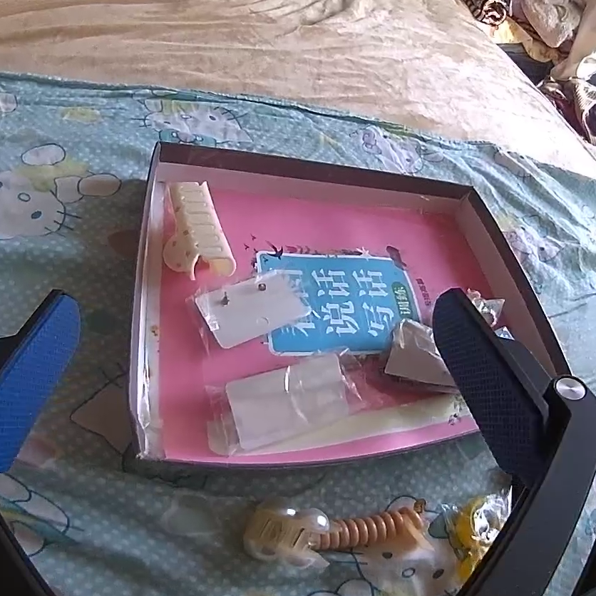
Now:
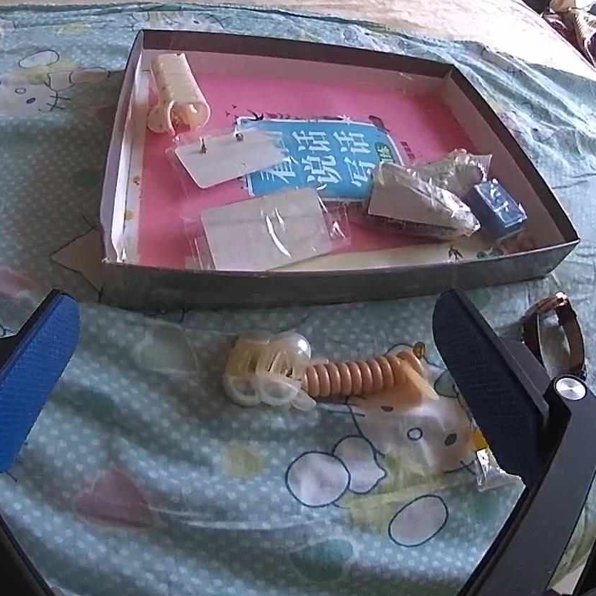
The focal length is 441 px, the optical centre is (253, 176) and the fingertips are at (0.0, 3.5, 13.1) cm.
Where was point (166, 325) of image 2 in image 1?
[191, 495]
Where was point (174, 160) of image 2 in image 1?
[194, 311]
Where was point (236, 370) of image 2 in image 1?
[258, 536]
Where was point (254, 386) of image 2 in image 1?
[274, 551]
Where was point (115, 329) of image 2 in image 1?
[144, 499]
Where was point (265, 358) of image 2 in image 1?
[288, 532]
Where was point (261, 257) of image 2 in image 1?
[283, 426]
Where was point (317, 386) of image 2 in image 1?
[328, 540]
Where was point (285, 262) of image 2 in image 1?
[304, 429]
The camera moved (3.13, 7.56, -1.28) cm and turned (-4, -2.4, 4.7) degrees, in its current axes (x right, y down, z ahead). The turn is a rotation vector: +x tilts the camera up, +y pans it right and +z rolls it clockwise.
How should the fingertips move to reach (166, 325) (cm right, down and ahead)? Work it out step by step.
Same point in image 1: (191, 495)
Lens distortion: too large to triangulate
Depth ≈ 19.9 cm
Right of the camera ≈ -4.2 cm
Down from the camera ≈ 7.1 cm
From the fingertips = (right, down, depth) - fingertips = (-4.2, 7.1, 19.9) - (0.0, 3.5, 13.1) = (-4.2, 3.6, 6.8) cm
Is that point where the fingertips would close? no
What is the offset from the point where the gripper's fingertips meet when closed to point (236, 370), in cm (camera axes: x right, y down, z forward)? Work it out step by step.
Same point in image 1: (258, 536)
Lens distortion: too large to triangulate
Depth ≈ 18.4 cm
Right of the camera ≈ -0.8 cm
Down from the camera ≈ 8.7 cm
From the fingertips = (right, down, depth) - fingertips = (-0.8, 8.7, 18.4) - (0.0, 3.5, 13.1) = (-0.8, 5.2, 5.3) cm
Is that point where the fingertips would close? no
